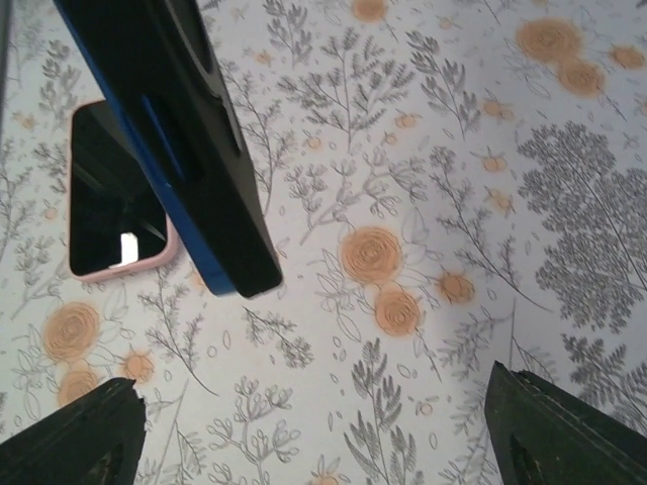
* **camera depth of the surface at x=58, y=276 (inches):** 11.7
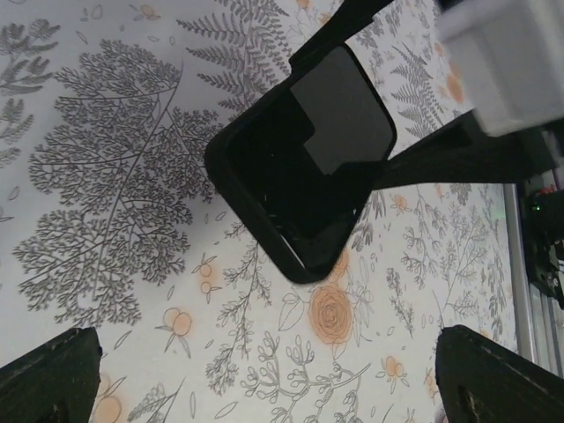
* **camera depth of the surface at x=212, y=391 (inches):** 7.2
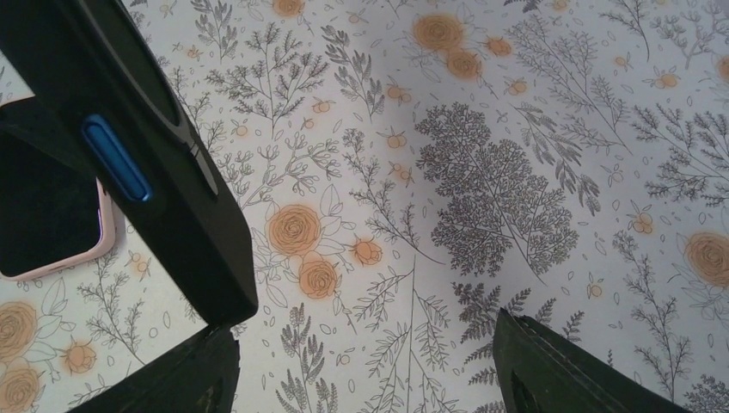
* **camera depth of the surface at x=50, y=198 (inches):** 10.5
